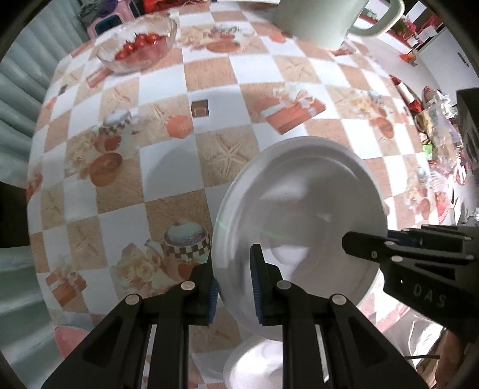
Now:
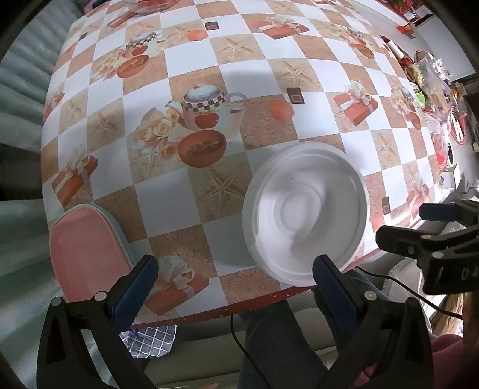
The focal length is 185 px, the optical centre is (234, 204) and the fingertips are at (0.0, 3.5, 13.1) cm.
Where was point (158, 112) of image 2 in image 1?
[138, 251]
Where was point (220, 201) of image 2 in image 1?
[206, 341]
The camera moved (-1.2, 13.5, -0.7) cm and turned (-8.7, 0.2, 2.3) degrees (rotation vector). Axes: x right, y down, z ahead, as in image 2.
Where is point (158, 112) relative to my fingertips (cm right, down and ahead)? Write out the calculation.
In image 1: (138, 251)
Lens distortion: too large to triangulate
Depth ≈ 18.5 cm
Right of the camera ≈ -9.0 cm
Down from the camera ≈ -10.8 cm
From the fingertips = (right, down, depth) − fingertips = (-9.0, -10.8, 18.5) − (0.0, 3.5, 13.1) = (-9.0, -14.3, 5.4) cm
Between the fingers? no
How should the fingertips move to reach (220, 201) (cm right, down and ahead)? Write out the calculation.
In image 1: (206, 341)
Lens distortion: too large to triangulate
Depth ≈ 19.6 cm
Right of the camera = (x − centre x) × depth / focal length = (220 − 234) × 19.6 / 185 = -1.5 cm
Down from the camera = (y − centre y) × depth / focal length = (201 − 204) × 19.6 / 185 = -0.3 cm
From the fingertips = (right, down, depth) − fingertips = (-1.5, -0.3, 19.6) − (0.0, 3.5, 13.1) = (-1.5, -3.8, 6.5) cm
Between the fingers? no
